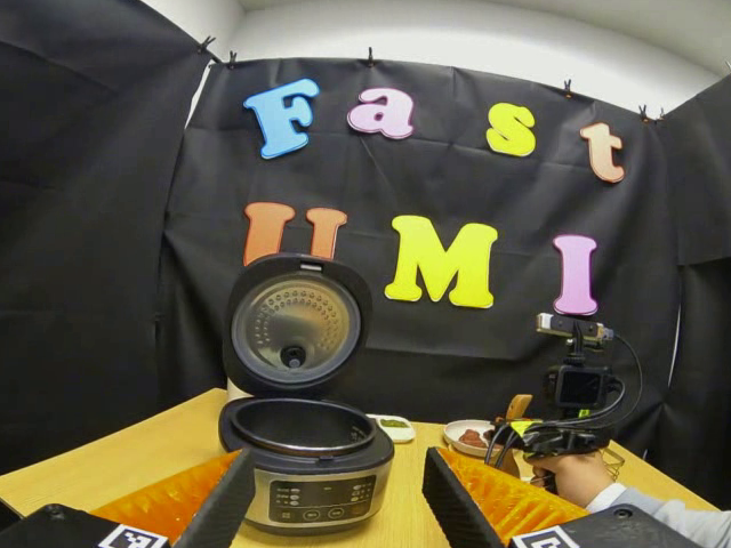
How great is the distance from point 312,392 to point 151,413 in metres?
0.785

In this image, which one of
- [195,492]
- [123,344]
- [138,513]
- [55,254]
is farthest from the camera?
[123,344]

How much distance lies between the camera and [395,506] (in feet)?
1.334

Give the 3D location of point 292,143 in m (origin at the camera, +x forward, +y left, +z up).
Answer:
(1.065, 0.223, 0.470)

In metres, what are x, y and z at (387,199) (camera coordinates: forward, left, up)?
(1.051, -0.066, 0.250)

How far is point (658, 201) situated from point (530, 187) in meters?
0.516

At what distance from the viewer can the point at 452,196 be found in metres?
1.043

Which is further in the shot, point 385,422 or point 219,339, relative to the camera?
point 219,339

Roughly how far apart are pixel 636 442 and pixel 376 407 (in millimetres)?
885

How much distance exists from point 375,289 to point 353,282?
0.517m

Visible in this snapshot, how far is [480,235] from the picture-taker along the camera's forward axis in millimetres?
1033

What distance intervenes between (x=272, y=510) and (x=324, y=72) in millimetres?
1361

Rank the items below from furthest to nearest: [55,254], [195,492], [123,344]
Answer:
[123,344], [55,254], [195,492]

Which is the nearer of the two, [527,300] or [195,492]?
[195,492]

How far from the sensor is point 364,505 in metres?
0.331

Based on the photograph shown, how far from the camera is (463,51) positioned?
3.952 ft

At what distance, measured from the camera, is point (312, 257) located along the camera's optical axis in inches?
18.73

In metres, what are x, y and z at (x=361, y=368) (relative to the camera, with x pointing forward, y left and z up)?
(0.978, 0.010, -0.295)

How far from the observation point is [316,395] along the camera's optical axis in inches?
20.35

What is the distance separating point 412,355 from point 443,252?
342mm

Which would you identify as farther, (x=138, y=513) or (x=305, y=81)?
(x=305, y=81)

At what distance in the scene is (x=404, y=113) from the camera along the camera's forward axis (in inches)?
42.40

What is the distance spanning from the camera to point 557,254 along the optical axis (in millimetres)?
1022
